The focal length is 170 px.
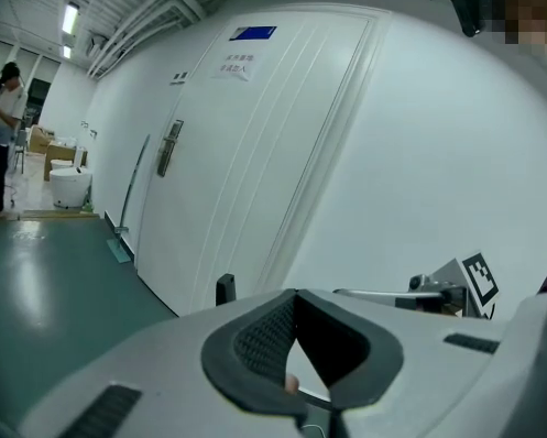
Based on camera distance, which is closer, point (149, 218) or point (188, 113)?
point (188, 113)

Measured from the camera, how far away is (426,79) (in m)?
0.388

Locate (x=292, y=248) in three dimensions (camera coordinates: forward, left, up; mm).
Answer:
(646, -72, -116)

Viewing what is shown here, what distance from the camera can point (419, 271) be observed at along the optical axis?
0.470 m

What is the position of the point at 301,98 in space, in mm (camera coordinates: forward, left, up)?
(601, -104, 514)

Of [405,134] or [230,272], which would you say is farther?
[230,272]

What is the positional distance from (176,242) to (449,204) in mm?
1298

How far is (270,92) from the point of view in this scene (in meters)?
0.649

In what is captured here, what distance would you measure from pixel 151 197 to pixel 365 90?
4.272 ft

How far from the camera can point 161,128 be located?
948mm

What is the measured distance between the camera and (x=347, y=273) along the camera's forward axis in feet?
1.891

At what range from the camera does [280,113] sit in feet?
2.096

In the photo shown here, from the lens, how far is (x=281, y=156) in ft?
2.124

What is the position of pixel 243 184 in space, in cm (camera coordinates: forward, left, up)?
(71.5, 13.1, 15.0)

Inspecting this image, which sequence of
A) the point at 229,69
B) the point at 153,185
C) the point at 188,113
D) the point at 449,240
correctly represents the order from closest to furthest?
the point at 449,240 < the point at 229,69 < the point at 188,113 < the point at 153,185

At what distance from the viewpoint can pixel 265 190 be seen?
68.0cm

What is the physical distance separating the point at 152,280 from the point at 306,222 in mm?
1132

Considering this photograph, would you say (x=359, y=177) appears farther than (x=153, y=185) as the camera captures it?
No

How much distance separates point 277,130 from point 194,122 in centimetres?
51.7

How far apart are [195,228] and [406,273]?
38.11 inches

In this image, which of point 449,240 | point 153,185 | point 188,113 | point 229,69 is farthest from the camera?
point 153,185

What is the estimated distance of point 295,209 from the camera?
63.5 centimetres

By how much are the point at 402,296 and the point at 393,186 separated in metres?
0.521
